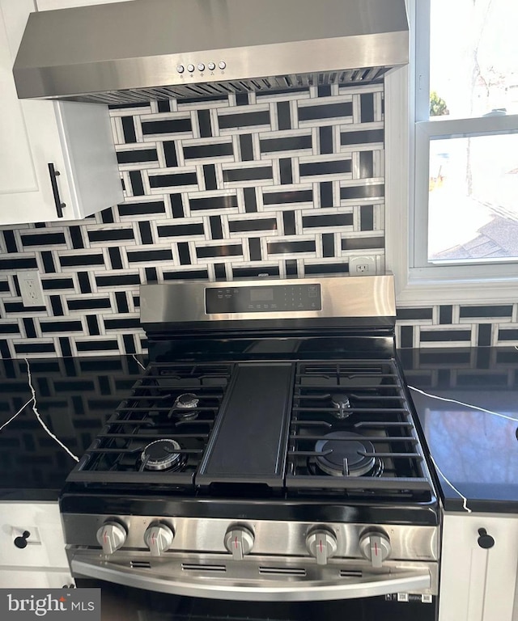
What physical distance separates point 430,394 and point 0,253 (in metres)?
1.43

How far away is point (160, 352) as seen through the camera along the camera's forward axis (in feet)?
5.53

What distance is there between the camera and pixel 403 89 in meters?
1.45

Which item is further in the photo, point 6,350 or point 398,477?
point 6,350

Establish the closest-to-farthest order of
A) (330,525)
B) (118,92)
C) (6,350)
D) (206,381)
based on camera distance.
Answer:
1. (330,525)
2. (118,92)
3. (206,381)
4. (6,350)

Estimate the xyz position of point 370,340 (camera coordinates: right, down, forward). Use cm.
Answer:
(33, 9, 158)

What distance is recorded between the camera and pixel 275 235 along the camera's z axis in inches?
64.4

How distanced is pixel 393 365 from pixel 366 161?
598 millimetres

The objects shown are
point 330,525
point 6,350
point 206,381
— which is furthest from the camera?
point 6,350

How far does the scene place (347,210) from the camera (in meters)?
1.58

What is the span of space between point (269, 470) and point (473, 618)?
0.52 metres

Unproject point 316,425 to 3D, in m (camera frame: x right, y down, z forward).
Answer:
(0.14, 0.28, 1.26)

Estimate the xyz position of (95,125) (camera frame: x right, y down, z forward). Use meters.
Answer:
(-0.46, -0.52, 1.46)

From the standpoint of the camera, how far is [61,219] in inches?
51.9

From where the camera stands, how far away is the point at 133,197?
5.43 ft

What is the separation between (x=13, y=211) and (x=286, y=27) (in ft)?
2.64

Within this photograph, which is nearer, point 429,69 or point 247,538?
point 247,538

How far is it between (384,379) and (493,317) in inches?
17.3

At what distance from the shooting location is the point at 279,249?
1.65 metres

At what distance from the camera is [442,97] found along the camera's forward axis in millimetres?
1558

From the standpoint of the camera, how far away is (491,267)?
164cm

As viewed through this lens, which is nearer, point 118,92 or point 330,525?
point 330,525

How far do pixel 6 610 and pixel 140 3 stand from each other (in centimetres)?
139
